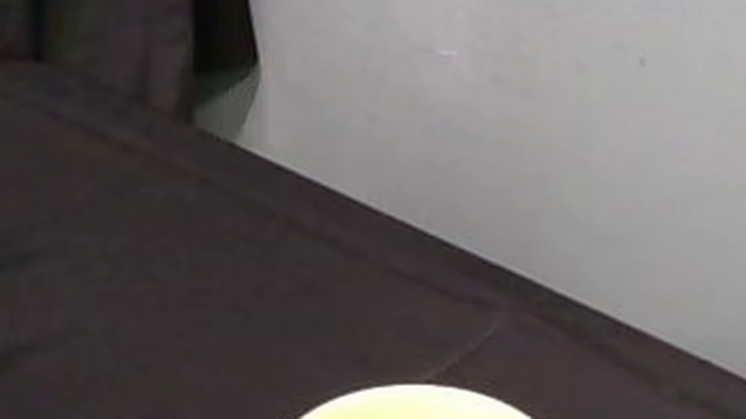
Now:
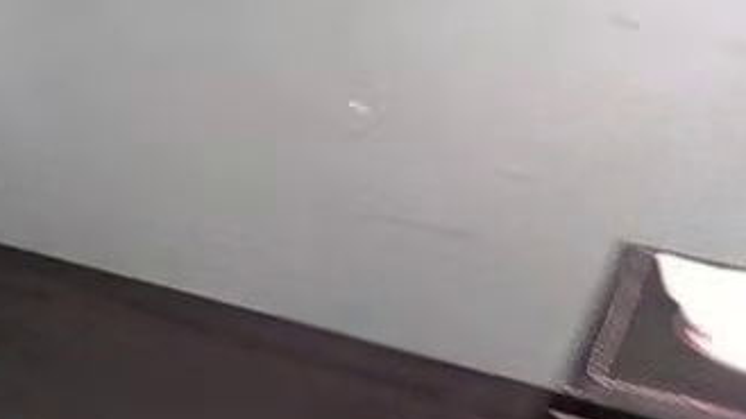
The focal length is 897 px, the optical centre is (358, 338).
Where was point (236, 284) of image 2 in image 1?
[651, 298]
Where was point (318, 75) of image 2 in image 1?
out of view
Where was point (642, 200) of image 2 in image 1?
out of view
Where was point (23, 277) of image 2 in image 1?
[455, 276]
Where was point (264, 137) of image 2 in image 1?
[719, 144]
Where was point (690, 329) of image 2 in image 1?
out of view
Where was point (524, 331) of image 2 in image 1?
out of view
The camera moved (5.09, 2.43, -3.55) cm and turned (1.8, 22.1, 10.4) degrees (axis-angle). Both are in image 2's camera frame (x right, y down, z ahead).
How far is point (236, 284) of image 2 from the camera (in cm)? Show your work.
In image 1: (651, 298)
Lens distortion: small
With the camera's turn undone = (651, 298) rotated by (-1.8, -22.1, -10.4) degrees = (288, 309)
Disparity in x = 288 - 236 = 52 px
Pixels from centre = 288 - 358 = -70 px
Depth = (focal length · move right - pixels from centre · move ahead) / disparity = (897 · 5.09 - (-70) · (-3.55)) / 52 = (4565.73 - 248.5) / 52 = 4317.23 / 52 = 83.0 cm
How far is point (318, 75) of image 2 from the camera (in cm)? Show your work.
In image 1: out of view, so can't triangulate
Depth ≈ 70.2 cm
